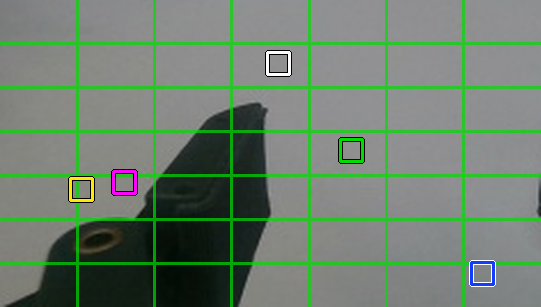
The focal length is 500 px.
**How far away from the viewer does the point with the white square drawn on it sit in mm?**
326

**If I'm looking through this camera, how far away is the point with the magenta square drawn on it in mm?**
281

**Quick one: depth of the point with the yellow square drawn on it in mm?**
284

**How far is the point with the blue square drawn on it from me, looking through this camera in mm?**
205

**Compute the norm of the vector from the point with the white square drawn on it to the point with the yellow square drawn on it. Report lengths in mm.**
136

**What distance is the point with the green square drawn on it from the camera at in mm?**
264

